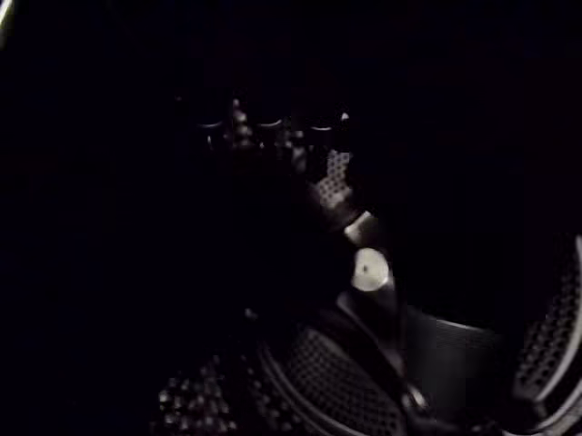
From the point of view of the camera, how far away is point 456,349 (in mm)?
140

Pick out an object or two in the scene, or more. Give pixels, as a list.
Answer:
- perforated drum wall (346, 401)

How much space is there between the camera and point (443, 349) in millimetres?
143

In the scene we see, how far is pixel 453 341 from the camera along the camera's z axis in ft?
0.46

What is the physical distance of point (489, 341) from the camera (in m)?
0.14

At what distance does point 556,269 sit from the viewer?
0.485ft

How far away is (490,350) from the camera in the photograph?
0.445 ft

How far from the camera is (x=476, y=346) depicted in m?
0.14
